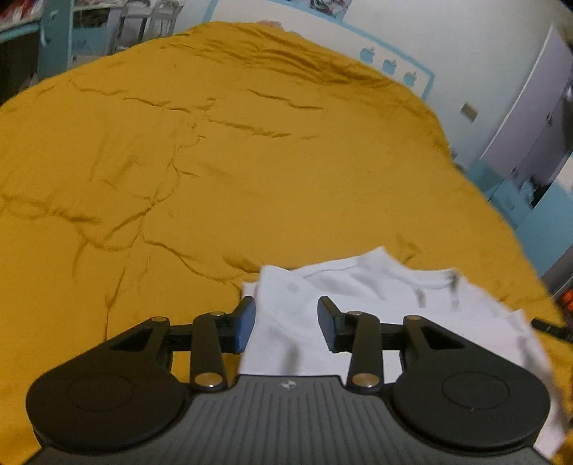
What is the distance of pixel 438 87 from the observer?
150.2 centimetres

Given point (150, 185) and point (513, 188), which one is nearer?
point (150, 185)

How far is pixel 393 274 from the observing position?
0.283 m

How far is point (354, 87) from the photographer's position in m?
1.273

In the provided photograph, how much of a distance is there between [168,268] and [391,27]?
1983mm

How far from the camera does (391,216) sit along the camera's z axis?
1.326ft

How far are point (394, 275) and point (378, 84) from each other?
147.4 centimetres

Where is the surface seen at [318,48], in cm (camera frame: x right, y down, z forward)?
(15.6, -109.1, 124.3)

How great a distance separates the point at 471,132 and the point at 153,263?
91.24 inches

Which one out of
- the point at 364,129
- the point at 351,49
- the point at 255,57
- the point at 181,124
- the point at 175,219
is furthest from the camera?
the point at 351,49

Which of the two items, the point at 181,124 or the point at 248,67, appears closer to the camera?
the point at 181,124

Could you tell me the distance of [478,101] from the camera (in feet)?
4.890

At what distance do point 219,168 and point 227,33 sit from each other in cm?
125.9

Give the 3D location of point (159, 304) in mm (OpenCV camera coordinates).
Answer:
(-98, 51, 176)

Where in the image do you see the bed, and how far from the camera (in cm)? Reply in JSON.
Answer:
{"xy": [215, 172], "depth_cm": 33.5}

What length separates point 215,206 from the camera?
283 millimetres

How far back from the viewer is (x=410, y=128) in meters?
1.230

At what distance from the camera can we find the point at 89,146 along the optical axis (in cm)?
26.8
